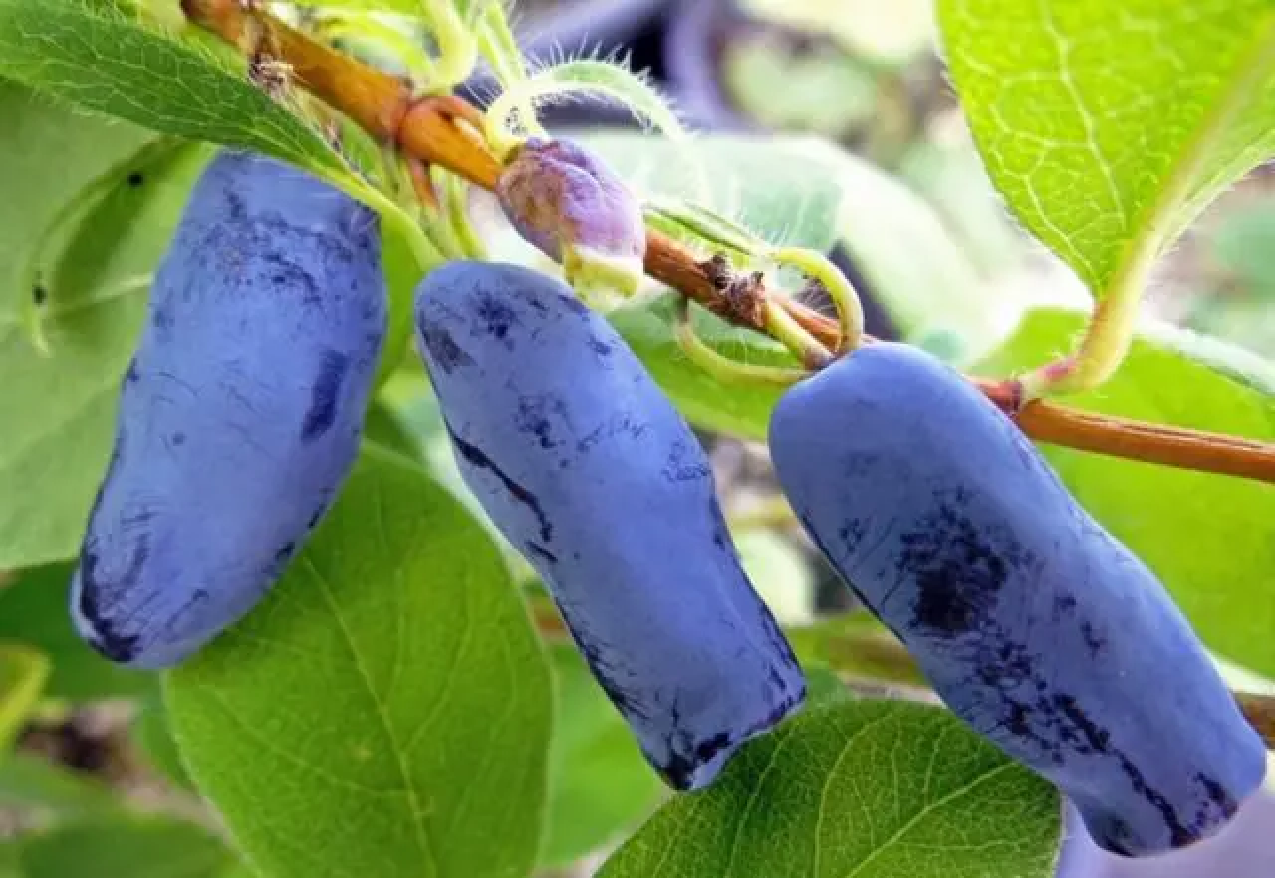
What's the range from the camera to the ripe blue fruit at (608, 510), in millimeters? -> Approx. 111 millimeters.
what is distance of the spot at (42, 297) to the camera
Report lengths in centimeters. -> Approx. 14.8 centimeters.
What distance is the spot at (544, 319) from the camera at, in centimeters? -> Approx. 11.4 centimeters.
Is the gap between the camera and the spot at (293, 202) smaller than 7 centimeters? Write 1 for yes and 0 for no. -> 0
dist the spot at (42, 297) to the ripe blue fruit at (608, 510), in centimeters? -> Approx. 5.1 centimeters.
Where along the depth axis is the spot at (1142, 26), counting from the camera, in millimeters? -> Approx. 103 millimeters.
